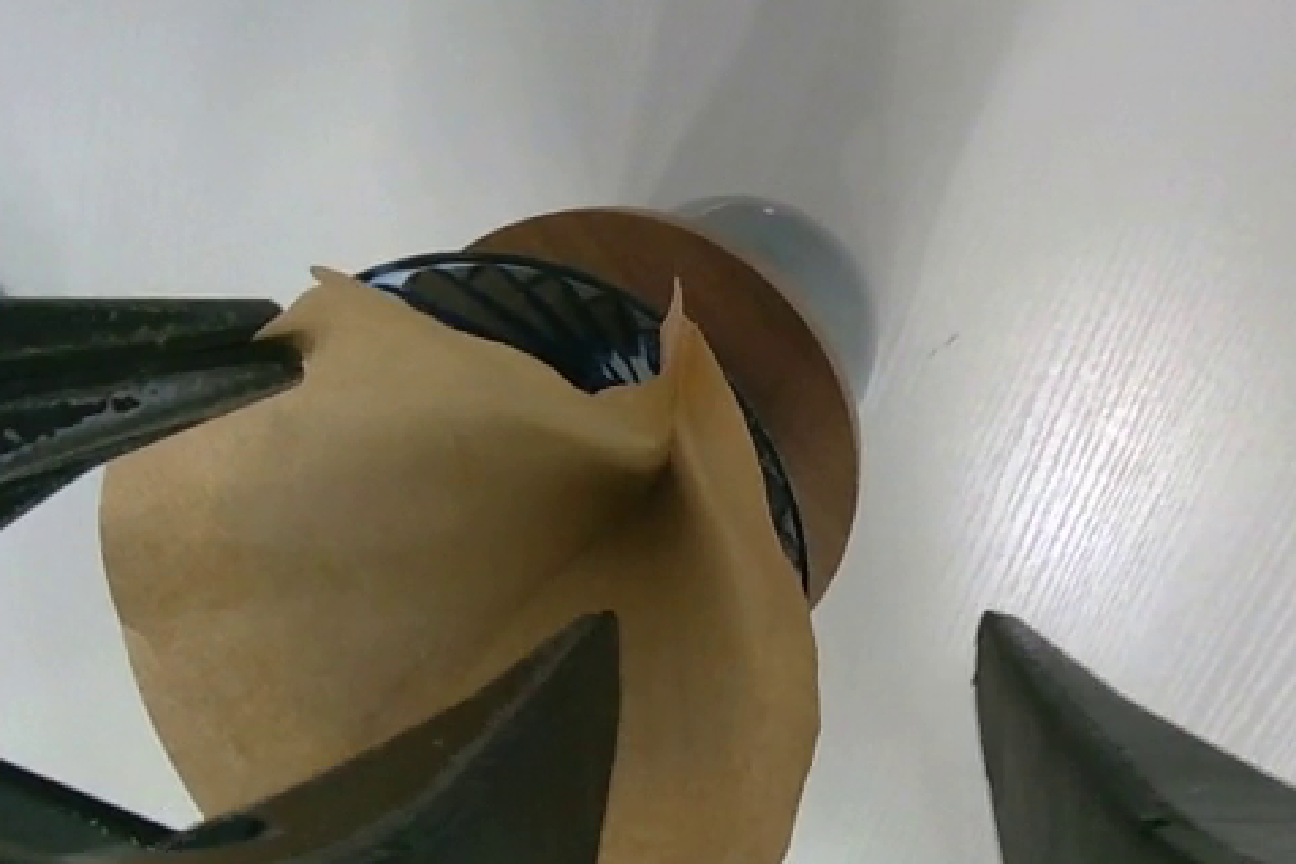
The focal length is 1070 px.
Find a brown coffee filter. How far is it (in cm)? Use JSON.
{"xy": [335, 558], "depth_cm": 16.7}
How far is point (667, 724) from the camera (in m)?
0.168
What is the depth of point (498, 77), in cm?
32.4
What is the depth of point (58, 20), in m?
0.337
